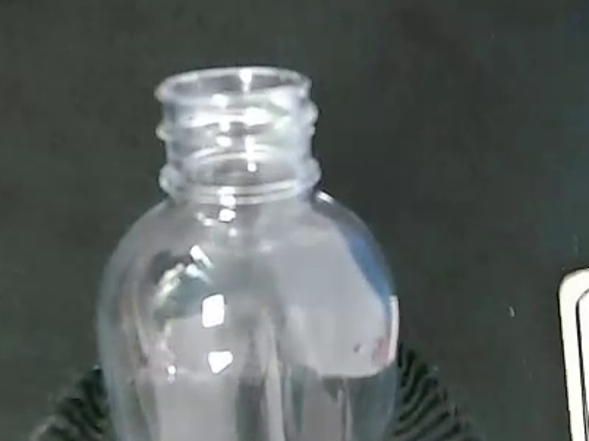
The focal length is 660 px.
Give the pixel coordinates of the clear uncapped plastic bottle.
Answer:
(248,358)

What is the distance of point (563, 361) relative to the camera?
0.23 meters

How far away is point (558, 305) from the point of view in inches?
8.99

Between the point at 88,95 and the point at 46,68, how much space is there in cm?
1.3

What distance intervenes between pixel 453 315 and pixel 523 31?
96 millimetres

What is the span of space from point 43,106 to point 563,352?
0.18 metres

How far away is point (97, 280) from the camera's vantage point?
192mm

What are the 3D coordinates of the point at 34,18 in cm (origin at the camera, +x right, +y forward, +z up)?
(-7.2, 18.8, 5.5)

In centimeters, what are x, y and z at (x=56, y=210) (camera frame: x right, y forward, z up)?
(-6.7, 18.9, 0.3)

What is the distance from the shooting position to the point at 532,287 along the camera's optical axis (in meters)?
0.23

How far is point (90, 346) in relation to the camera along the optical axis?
19.1 cm

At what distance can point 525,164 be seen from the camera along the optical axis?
8.84 inches

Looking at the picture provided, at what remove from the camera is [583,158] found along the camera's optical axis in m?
0.23

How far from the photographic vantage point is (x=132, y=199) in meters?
0.19
